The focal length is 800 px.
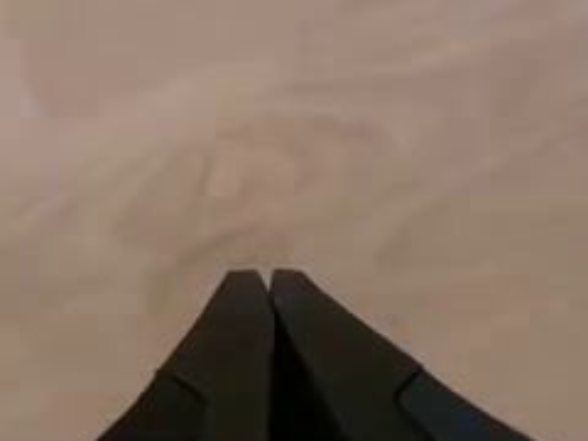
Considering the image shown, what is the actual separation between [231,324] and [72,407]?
0.486 feet

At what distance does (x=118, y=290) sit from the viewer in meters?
0.22

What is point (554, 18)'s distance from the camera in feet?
0.77

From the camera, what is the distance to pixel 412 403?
70 millimetres

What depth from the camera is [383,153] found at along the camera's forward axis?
229mm

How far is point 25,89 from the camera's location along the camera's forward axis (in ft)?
0.71

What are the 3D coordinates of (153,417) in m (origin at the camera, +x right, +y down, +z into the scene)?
(-0.012, 0.016, 0.065)

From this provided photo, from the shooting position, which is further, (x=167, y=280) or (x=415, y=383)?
(x=167, y=280)

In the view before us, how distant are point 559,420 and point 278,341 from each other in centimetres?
17.5

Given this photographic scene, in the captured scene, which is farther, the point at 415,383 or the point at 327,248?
the point at 327,248

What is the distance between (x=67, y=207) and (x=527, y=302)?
13.2 centimetres

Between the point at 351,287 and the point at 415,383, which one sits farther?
the point at 351,287

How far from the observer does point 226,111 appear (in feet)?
0.73

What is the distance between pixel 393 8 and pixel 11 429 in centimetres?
16.0

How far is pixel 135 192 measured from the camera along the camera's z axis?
0.721 ft

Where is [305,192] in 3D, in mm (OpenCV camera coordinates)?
(2, -8, 226)

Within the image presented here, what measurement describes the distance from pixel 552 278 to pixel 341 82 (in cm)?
8.1

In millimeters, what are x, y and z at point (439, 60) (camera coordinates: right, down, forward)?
(41, -46, 231)

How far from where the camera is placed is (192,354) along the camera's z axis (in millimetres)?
78

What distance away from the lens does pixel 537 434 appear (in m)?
0.23

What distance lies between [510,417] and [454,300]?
36mm
